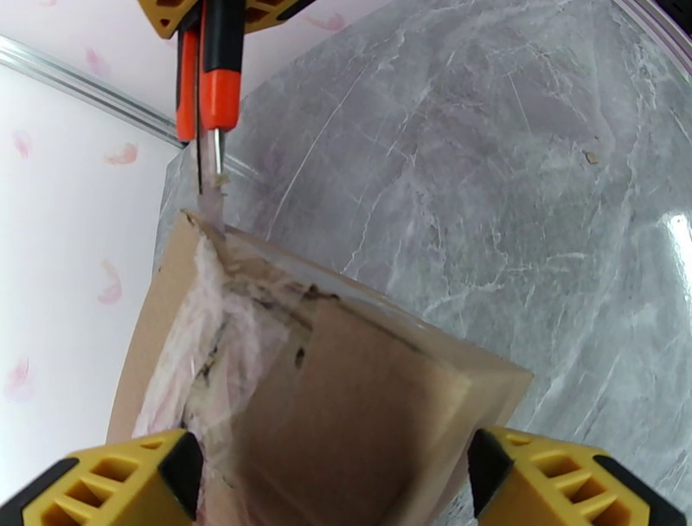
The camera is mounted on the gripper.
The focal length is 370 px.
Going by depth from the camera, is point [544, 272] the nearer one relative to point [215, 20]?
No
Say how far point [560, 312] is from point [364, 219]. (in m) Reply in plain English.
In the real scene, point [560, 312] and point [364, 219] are separated by 0.168 meters, point to point.
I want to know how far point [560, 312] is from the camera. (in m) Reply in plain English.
Point [560, 312] sits 0.186 meters from the camera.
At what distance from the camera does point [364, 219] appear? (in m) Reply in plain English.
Point [364, 219] has a depth from the camera of 0.293 meters.
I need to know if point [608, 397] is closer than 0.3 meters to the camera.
Yes
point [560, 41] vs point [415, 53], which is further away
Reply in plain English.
Of the pair point [560, 41] and point [415, 53], the one farther out is point [415, 53].
